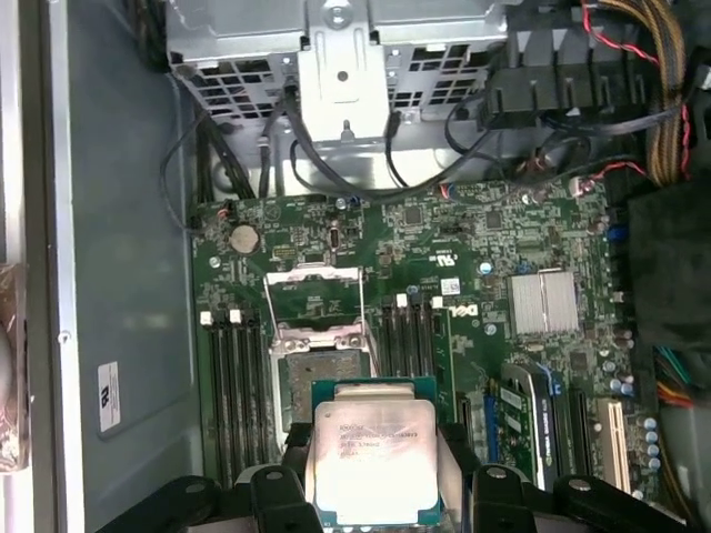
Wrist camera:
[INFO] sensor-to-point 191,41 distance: 25 cm
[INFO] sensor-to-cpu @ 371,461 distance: 15 cm
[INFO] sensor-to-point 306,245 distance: 32 cm
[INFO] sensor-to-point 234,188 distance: 33 cm
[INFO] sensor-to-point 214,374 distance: 31 cm
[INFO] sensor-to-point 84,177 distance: 19 cm
